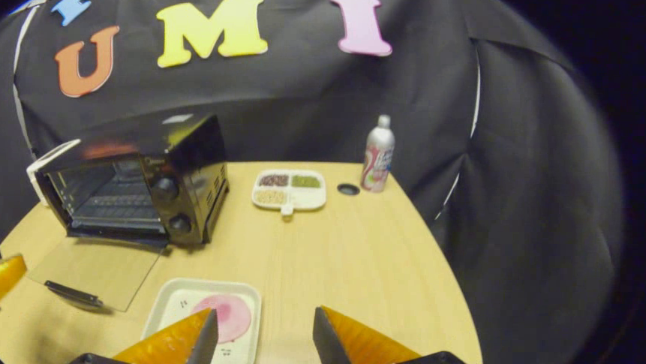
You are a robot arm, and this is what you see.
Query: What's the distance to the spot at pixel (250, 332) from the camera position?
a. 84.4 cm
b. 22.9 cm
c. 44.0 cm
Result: b
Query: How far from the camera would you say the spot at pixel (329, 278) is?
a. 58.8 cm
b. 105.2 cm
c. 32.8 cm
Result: c
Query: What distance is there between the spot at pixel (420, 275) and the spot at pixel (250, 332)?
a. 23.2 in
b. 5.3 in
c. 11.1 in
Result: c
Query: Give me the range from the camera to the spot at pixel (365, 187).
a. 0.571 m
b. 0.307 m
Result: a
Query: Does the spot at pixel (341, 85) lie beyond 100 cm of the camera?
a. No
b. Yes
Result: a
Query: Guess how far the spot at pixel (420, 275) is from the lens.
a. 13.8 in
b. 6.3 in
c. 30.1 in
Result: a
